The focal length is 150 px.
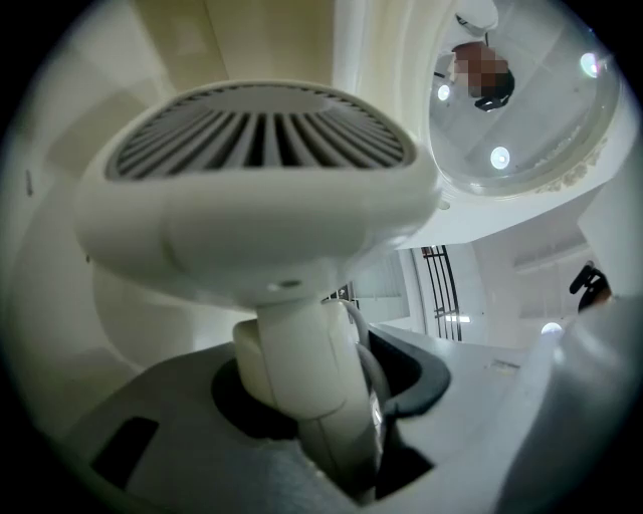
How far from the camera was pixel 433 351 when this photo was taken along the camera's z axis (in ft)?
0.178

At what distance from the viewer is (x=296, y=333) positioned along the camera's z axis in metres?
0.055

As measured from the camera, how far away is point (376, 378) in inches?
2.27

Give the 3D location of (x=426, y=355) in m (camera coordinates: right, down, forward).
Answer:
(0.043, 0.043, 0.051)

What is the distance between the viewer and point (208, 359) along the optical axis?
0.049m

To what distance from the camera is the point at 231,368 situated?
0.173 ft

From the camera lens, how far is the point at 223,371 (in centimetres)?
4.7

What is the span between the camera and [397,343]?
0.207 feet

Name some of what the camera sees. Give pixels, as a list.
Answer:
- hair dryer (260, 198)

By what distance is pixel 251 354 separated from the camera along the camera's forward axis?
2.11 inches
